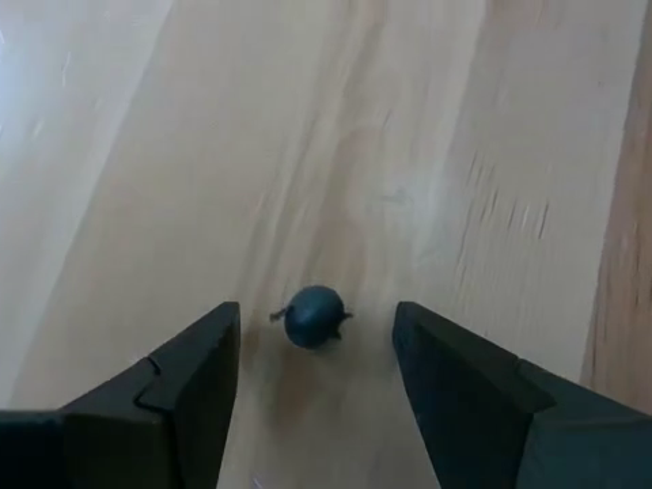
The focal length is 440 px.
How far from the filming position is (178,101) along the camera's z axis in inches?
5.04

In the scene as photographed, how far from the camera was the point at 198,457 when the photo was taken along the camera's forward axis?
69 millimetres

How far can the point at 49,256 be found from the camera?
0.116 m

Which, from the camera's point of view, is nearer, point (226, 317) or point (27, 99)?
point (226, 317)

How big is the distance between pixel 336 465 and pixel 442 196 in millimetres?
73

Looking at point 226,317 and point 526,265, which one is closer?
point 226,317

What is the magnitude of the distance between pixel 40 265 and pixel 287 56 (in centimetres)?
9.4

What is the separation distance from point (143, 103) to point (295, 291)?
0.073m

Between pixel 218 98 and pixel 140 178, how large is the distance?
0.108ft

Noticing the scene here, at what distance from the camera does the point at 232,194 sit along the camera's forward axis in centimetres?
12.1

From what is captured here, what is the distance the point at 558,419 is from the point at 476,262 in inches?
2.42

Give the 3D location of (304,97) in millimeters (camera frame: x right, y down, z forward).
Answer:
(-6, -43, 129)

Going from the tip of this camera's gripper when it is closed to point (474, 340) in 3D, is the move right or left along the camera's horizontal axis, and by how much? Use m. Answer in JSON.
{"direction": "right", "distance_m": 0.028}

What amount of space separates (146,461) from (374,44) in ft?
0.411

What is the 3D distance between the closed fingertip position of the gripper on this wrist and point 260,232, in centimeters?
3.1

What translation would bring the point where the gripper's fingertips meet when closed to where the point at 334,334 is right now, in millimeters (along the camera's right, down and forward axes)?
(2, 2, -2)

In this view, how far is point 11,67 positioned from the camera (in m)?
0.129

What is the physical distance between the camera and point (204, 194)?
121 mm

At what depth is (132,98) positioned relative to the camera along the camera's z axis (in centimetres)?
12.8

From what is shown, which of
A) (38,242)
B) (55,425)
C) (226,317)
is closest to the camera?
(55,425)

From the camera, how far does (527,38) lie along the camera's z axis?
0.442ft

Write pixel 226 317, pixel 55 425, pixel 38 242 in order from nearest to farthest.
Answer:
pixel 55 425, pixel 226 317, pixel 38 242

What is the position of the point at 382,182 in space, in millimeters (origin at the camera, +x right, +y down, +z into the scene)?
(15, -17, 122)

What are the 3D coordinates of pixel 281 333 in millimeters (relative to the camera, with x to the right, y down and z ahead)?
(-11, 23, 111)

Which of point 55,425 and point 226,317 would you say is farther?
point 226,317

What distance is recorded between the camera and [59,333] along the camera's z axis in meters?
0.111

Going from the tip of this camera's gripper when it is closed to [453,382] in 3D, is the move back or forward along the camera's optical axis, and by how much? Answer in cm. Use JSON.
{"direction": "back", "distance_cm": 2.9}
